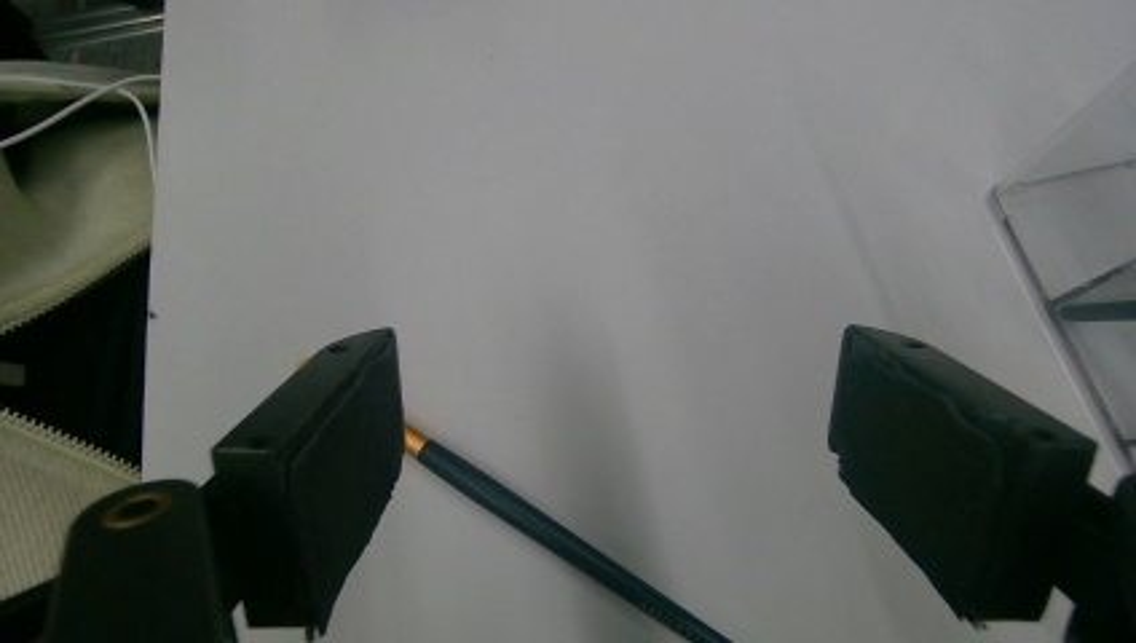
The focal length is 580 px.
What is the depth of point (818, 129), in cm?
20.0
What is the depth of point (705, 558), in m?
0.156
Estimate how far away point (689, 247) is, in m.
0.188
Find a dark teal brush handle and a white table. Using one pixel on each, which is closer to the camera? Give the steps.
Dark teal brush handle: at (558, 534), depth ≈ 15.6 cm
White table: at (604, 202), depth ≈ 19.6 cm
Compare the depths: 15.6 < 19.6
Closer: dark teal brush handle
